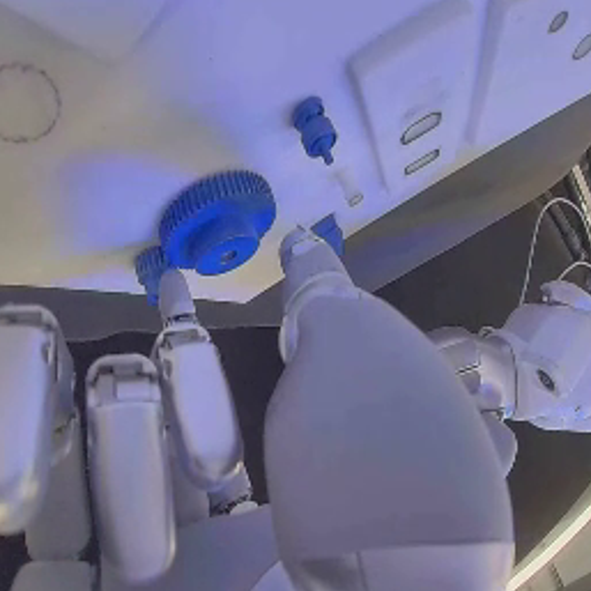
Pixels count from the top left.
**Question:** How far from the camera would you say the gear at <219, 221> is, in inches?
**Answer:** Depth: 5.4 in.

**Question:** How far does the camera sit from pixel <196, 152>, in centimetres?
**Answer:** 11.4 cm from the camera.

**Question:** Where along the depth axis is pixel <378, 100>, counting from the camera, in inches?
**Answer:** The depth is 4.8 in.

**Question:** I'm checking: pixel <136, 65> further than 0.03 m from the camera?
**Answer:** Yes

